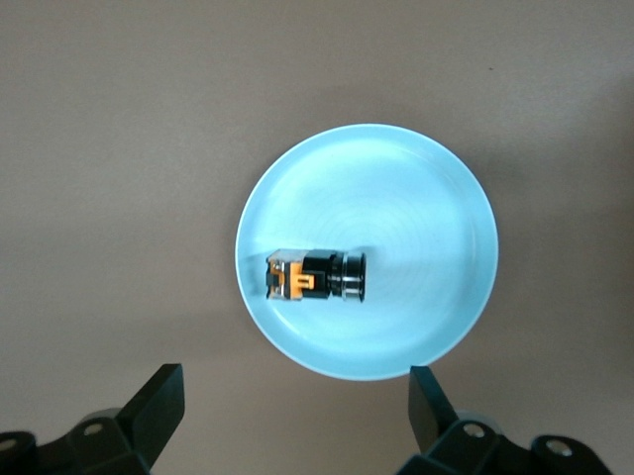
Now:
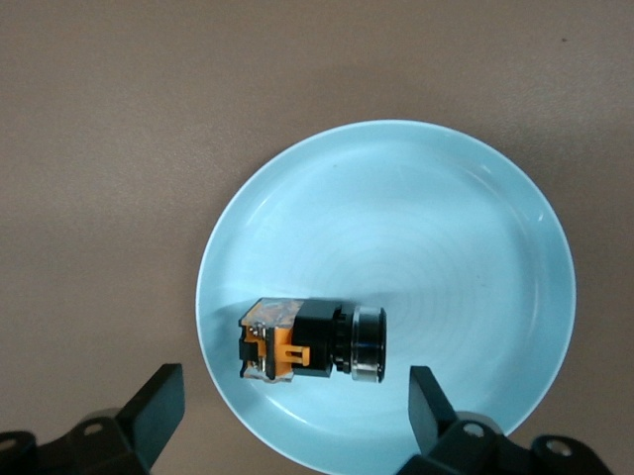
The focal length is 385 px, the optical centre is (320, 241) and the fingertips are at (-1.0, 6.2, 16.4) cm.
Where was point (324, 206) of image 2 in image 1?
[325, 183]
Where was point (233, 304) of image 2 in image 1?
[259, 253]
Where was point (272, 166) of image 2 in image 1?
[289, 155]
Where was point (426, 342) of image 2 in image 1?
[397, 283]
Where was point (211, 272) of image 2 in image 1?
[246, 229]
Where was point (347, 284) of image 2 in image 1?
[340, 239]
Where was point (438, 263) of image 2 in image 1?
[405, 226]
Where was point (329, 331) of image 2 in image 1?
[327, 266]
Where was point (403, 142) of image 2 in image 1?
[381, 139]
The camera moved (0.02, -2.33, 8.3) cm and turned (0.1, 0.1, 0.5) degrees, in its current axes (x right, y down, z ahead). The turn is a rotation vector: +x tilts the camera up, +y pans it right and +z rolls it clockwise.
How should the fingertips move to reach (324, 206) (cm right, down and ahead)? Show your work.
In image 1: (325, 183)
Lens distortion: small
Corrected for the turn = (325, 183) rotated by (-0.1, -0.1, -0.5) degrees = (324, 184)
Disparity in y = 184 - 206 = -22 px
Pixels from centre = 184 - 241 = -57 px
Depth = (focal length × move down - pixels from centre × move ahead) / disparity = (385 × (-2.33) - (-57) × 8.3) / (-22) = (-897.05 - (-473.1)) / (-22) = -423.95 / (-22) = 19.3 cm
Right of the camera = (x - centre x) × depth / focal length = (324 - 320) × 19.3 / 385 = 0.2 cm
Down from the camera = (y - centre y) × depth / focal length = (206 - 241) × 19.3 / 385 = -1.8 cm
Offset = (right, down, depth) - fingertips = (0.2, -1.8, 19.3) - (-1.0, 6.2, 16.4) = (1.2, -8.0, 2.9) cm
If I closed now, would that point be between the fingertips? no
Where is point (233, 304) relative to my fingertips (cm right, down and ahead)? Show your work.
In image 1: (259, 253)
Lens distortion: small
Corrected for the turn = (259, 253) rotated by (-0.1, -0.1, -0.5) degrees = (258, 254)
Disparity in y = 254 - 304 = -50 px
Pixels from centre = 254 - 241 = 13 px
Depth = (focal length × move down - pixels from centre × move ahead) / disparity = (385 × (-2.33) - 13 × 8.3) / (-50) = (-897.05 - 107.9) / (-50) = -1004.95 / (-50) = 20.1 cm
Right of the camera = (x - centre x) × depth / focal length = (233 - 320) × 20.1 / 385 = -4.5 cm
Down from the camera = (y - centre y) × depth / focal length = (304 - 241) × 20.1 / 385 = 3.3 cm
Offset = (right, down, depth) - fingertips = (-4.5, 3.3, 20.1) - (-1.0, 6.2, 16.4) = (-3.5, -2.9, 3.7) cm
If I closed now, would that point be between the fingertips? no
